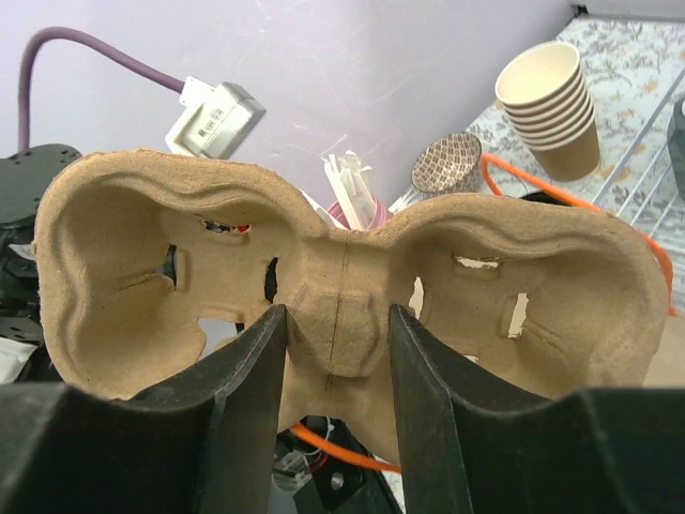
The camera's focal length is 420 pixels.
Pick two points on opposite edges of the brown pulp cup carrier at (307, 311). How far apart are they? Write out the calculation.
Physical size ≈ 20.8 cm
Endpoints: (38, 276), (652, 356)
Apparent size = √((652 - 38)² + (356 - 276)²) = 619 px
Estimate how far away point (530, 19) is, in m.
0.735
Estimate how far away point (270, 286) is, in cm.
18.1
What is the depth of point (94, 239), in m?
0.151
